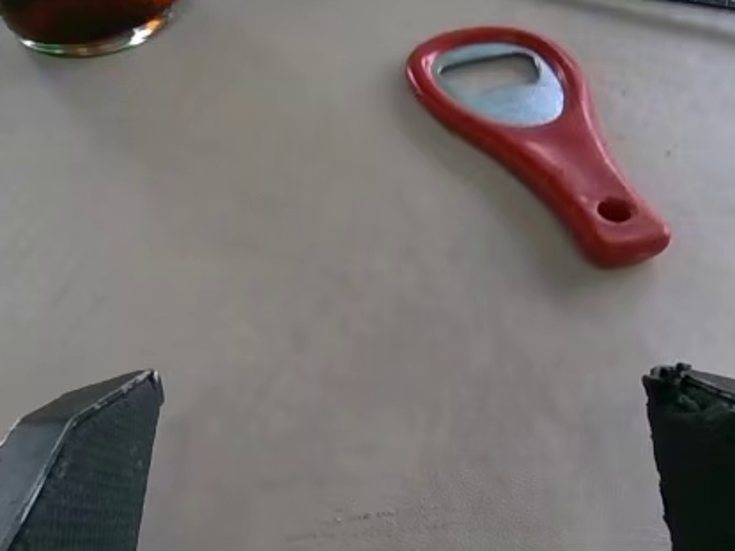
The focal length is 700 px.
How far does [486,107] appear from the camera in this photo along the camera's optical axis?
180mm

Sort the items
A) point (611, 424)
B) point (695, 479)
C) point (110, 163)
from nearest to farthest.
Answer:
point (695, 479), point (611, 424), point (110, 163)

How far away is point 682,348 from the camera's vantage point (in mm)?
134

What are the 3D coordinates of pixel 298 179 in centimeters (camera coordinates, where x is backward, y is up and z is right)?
(-16.3, 2.2, -1.6)

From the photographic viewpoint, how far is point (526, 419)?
12.4 centimetres

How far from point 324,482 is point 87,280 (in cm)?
6.7

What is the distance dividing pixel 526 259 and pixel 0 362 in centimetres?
10.6

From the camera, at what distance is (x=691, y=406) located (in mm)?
92

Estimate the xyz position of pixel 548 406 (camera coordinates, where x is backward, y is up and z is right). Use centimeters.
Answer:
(-12.6, -2.3, 3.2)

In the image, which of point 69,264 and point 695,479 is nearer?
point 695,479

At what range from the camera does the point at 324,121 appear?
177mm

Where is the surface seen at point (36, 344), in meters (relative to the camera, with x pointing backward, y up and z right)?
(-0.132, -0.013, -0.064)

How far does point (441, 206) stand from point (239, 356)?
2.26 inches

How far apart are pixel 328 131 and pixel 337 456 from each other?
0.283 feet

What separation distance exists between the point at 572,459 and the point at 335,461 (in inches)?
1.58

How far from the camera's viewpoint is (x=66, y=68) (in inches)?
7.61

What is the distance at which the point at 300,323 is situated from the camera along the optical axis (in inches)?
5.40

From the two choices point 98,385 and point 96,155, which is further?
point 96,155

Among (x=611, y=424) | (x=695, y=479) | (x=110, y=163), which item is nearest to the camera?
(x=695, y=479)

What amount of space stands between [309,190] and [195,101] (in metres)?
0.045

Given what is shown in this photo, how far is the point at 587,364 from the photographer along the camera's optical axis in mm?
131

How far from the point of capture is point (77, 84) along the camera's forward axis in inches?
7.41

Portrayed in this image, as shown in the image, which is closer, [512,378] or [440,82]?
[512,378]
